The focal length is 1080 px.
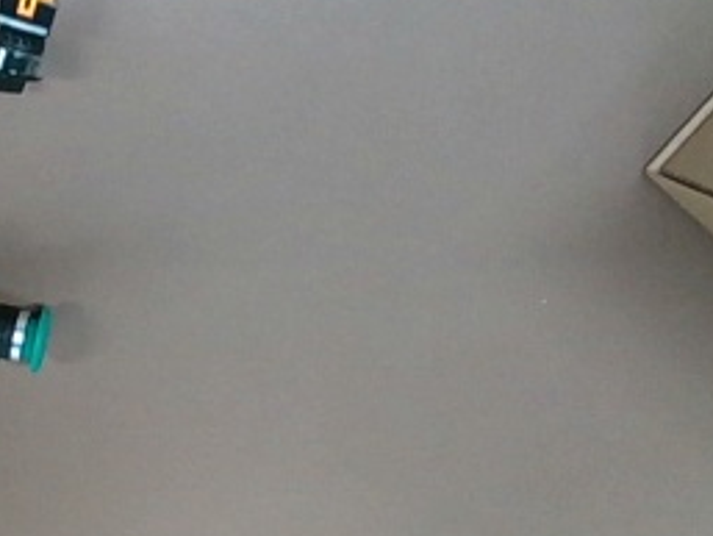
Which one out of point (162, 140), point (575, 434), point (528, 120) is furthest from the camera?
point (575, 434)

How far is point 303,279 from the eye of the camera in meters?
0.63

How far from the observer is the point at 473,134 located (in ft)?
2.04

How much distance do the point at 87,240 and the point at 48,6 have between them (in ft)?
0.45

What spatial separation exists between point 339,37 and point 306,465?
0.844 ft

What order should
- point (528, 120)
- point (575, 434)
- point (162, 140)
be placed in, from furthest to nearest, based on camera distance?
point (575, 434) > point (528, 120) > point (162, 140)

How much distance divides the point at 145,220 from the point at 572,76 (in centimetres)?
25.1

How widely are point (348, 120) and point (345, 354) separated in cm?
13.9

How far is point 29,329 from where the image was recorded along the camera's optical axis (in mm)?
575

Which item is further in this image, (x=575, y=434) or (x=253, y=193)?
(x=575, y=434)

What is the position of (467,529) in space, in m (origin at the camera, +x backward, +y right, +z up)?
(-0.701, 0.066, -0.163)

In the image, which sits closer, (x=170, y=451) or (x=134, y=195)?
(x=134, y=195)

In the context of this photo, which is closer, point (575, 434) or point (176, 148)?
point (176, 148)

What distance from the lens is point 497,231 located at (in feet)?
2.11

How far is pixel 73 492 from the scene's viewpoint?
2.093ft

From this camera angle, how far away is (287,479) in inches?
26.16

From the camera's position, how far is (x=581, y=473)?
0.70 m

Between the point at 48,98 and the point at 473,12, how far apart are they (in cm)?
23.6

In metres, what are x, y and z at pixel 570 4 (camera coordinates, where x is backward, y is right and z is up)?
(-0.611, 0.114, 0.144)

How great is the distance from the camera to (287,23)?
1.905 ft

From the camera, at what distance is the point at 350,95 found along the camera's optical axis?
1.970 ft

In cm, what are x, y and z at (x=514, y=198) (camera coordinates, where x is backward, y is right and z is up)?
(-63.9, 8.7, 4.0)

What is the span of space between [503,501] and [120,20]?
376 mm
